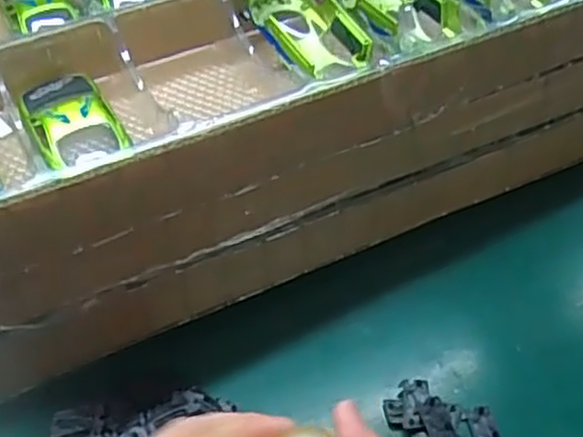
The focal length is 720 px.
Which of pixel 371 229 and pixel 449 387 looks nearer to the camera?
pixel 449 387

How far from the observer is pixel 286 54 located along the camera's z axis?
48.8 centimetres

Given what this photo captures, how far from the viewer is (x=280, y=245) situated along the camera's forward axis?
486mm

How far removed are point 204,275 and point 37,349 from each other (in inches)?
4.40

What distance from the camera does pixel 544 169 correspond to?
0.568 metres

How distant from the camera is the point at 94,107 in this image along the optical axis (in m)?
0.428

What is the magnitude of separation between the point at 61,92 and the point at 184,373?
0.663ft

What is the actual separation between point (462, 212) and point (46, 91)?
12.48 inches

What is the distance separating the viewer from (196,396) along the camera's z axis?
1.492 ft

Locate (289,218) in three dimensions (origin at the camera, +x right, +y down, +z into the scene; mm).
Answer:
(-2, 0, 472)

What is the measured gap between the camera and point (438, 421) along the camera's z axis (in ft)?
1.440

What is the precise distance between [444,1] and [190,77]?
188mm

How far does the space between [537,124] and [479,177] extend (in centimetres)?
5.7

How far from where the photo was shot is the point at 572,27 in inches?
19.14

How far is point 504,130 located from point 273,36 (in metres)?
0.180

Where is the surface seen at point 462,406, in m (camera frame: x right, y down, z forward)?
(0.107, 0.117, 0.452)

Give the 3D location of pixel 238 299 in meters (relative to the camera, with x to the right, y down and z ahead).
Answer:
(-0.037, 0.057, 0.502)

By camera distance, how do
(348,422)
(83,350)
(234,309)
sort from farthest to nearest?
(234,309) > (83,350) > (348,422)

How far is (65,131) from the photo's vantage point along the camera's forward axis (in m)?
0.415

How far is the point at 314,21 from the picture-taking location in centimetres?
52.2

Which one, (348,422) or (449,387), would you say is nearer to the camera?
(348,422)

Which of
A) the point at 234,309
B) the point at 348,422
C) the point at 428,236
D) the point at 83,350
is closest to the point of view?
the point at 348,422

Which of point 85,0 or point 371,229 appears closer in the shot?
point 371,229
